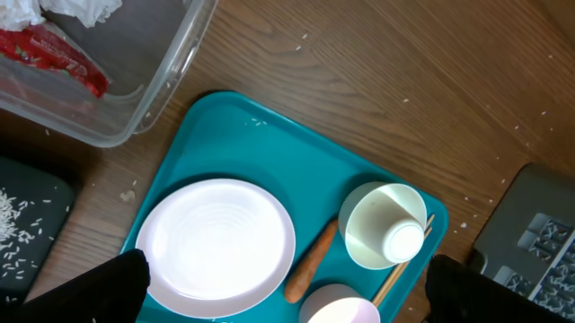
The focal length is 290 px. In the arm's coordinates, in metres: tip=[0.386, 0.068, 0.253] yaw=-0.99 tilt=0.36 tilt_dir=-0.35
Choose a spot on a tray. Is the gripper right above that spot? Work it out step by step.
Tray: at (238, 142)
Spot straight below the gripper: (223, 137)
Gap right in the image ≈ 0.018 m
Gap up in the image ≈ -0.006 m
Image right, in the arm's axes = (cos(yaw), sin(yaw)) = (cos(-0.99), sin(-0.99)) = (0.549, -0.836)
Image up, in the arm's axes = (-sin(yaw), cos(yaw)) = (0.836, 0.549)
Move = gap right × image right + gap up × image up = 0.018 × (0.549, -0.836) + (-0.006) × (0.836, 0.549) = (0.005, -0.018) m
Target = tip + move = (0.386, 0.068) + (0.005, -0.018) = (0.391, 0.050) m
Length of the move = √(0.005² + (-0.018)²) = 0.019 m
Lined up (within 0.02 m)? 0.019 < 0.02, so yes
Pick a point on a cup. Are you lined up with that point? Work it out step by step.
Cup: at (382, 211)
Spot straight below the gripper: (223, 137)
Gap right in the image ≈ 0.179 m
Gap up in the image ≈ -0.085 m
Image right, in the arm's axes = (cos(yaw), sin(yaw)) = (cos(-0.99), sin(-0.99)) = (0.549, -0.836)
Image up, in the arm's axes = (-sin(yaw), cos(yaw)) = (0.836, 0.549)
Move = gap right × image right + gap up × image up = 0.179 × (0.549, -0.836) + (-0.085) × (0.836, 0.549) = (0.027, -0.196) m
Target = tip + move = (0.386, 0.068) + (0.027, -0.196) = (0.413, -0.128) m
Length of the move = √(0.027² + (-0.196)²) = 0.198 m
Lined up (within 0.02 m)? 0.198 ≥ 0.02, so no
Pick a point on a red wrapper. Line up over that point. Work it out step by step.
Red wrapper: at (32, 46)
Spot straight below the gripper: (223, 137)
Gap right in the image ≈ -0.155 m
Gap up in the image ≈ 0.088 m
Image right, in the arm's axes = (cos(yaw), sin(yaw)) = (cos(-0.99), sin(-0.99)) = (0.549, -0.836)
Image up, in the arm's axes = (-sin(yaw), cos(yaw)) = (0.836, 0.549)
Move = gap right × image right + gap up × image up = -0.155 × (0.549, -0.836) + 0.088 × (0.836, 0.549) = (-0.012, 0.178) m
Target = tip + move = (0.386, 0.068) + (-0.012, 0.178) = (0.374, 0.246) m
Length of the move = √((-0.012)² + 0.178²) = 0.178 m
Lined up already (within 0.02 m)? 0.178 ≥ 0.02, so no
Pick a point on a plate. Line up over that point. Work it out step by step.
Plate: at (216, 240)
Spot straight below the gripper: (223, 137)
Gap right in the image ≈ -0.013 m
Gap up in the image ≈ -0.128 m
Image right, in the arm's axes = (cos(yaw), sin(yaw)) = (cos(-0.99), sin(-0.99)) = (0.549, -0.836)
Image up, in the arm's axes = (-sin(yaw), cos(yaw)) = (0.836, 0.549)
Move = gap right × image right + gap up × image up = -0.013 × (0.549, -0.836) + (-0.128) × (0.836, 0.549) = (-0.114, -0.059) m
Target = tip + move = (0.386, 0.068) + (-0.114, -0.059) = (0.272, 0.009) m
Length of the move = √((-0.114)² + (-0.059)²) = 0.128 m
Lined up already (within 0.02 m)? 0.128 ≥ 0.02, so no
